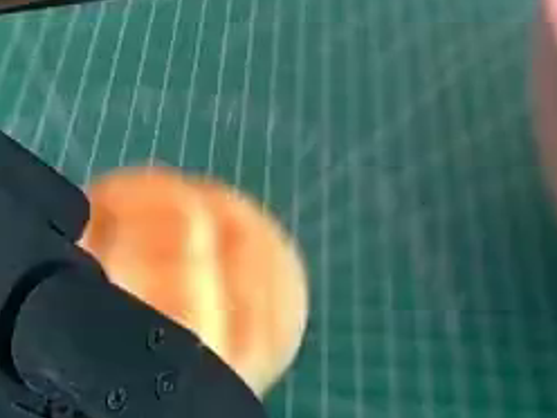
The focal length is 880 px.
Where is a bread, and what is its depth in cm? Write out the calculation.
Position in the image: (183, 241)
Opposite edges: (104, 178), (302, 333)
Size in pixels = √((302 - 104)² + (333 - 178)²) = 251 px
Real size ≈ 6.4 cm
Distance from the camera = focal length · real size / size in pixels = 880 · 6.4 / 251 = 22.4 cm
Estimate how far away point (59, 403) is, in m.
0.091
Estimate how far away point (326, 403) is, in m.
0.238
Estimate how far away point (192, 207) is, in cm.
22.2
